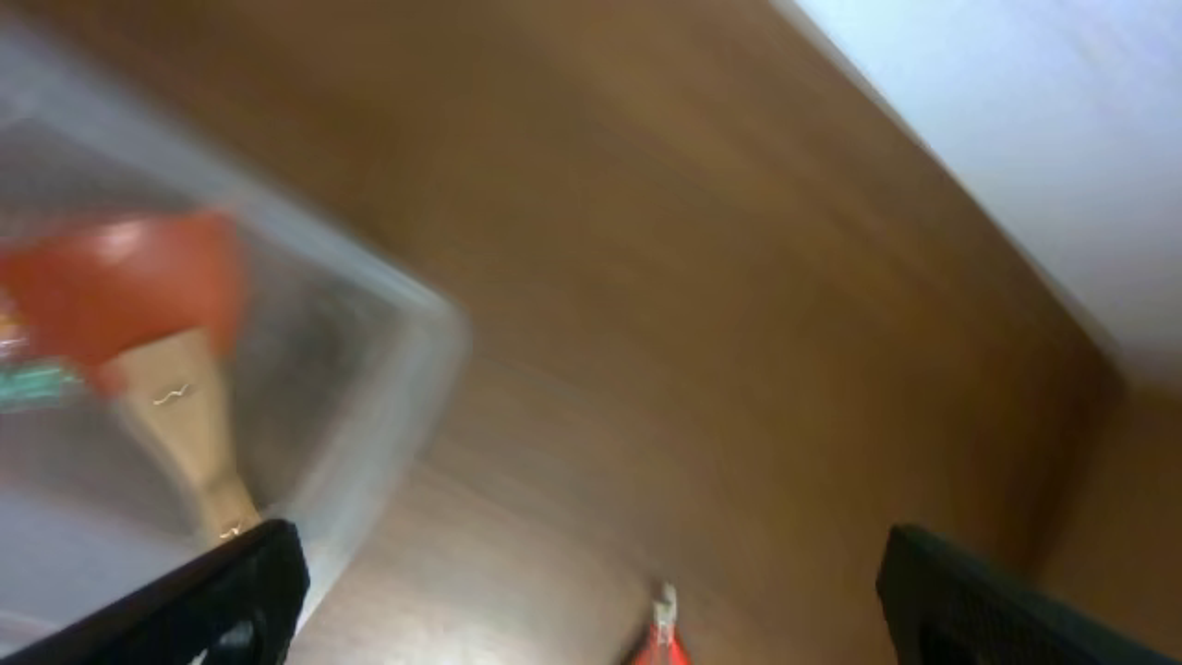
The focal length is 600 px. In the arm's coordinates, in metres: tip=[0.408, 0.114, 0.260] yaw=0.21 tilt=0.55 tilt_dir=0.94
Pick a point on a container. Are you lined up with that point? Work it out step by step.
Container: pixel (342, 370)
Going straight down, the gripper lands at: (389, 361)
Offset right in the image ≈ -0.025 m
Offset up in the image ≈ -0.004 m
Image right, in the arm's axes = (cos(yaw), sin(yaw)) = (cos(0.21), sin(0.21)) = (0.978, 0.208)
Image up, in the arm's axes = (-sin(yaw), cos(yaw)) = (-0.208, 0.978)
Move = offset right × image right + offset up × image up = -0.025 × (0.978, 0.208) + (-0.004) × (-0.208, 0.978) = (-0.024, -0.009) m
Target = tip + move = (0.408, 0.114) + (-0.024, -0.009) = (0.384, 0.105) m
Distance to move = √((-0.024)² + (-0.009)²) = 0.026 m
Lined up (within 0.02 m)? 0.026 ≥ 0.02, so no
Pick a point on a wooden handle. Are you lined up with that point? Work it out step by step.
Wooden handle: pixel (174, 396)
Going straight down, the gripper lands at: (389, 361)
Offset right in the image ≈ -0.100 m
Offset up in the image ≈ -0.010 m
Image right, in the arm's axes = (cos(yaw), sin(yaw)) = (cos(0.21), sin(0.21)) = (0.978, 0.208)
Image up, in the arm's axes = (-sin(yaw), cos(yaw)) = (-0.208, 0.978)
Move = offset right × image right + offset up × image up = -0.100 × (0.978, 0.208) + (-0.010) × (-0.208, 0.978) = (-0.096, -0.031) m
Target = tip + move = (0.408, 0.114) + (-0.096, -0.031) = (0.312, 0.083) m
Distance to move = √((-0.096)² + (-0.031)²) = 0.101 m
Lined up (within 0.02 m)? 0.101 ≥ 0.02, so no
